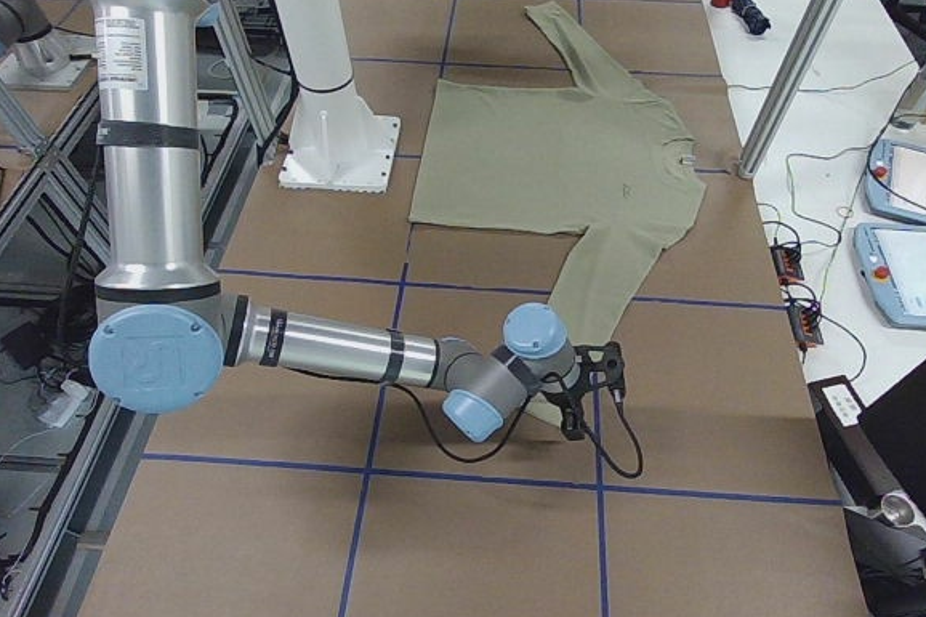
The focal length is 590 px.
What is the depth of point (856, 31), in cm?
201.5
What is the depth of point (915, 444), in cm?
89.9
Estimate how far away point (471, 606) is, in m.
0.901
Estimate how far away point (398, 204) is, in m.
1.390
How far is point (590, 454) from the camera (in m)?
1.041
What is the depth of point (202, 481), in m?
1.010
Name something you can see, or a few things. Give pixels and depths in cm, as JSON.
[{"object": "orange black connector block", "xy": [789, 265], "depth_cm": 137.5}, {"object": "white power strip", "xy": [60, 414], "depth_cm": 184.5}, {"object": "dark folded umbrella", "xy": [755, 21], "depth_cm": 196.8}]
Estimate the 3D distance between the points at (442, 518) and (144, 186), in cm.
67.2
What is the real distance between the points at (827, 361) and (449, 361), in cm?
88.7
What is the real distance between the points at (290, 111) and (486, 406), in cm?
95.6
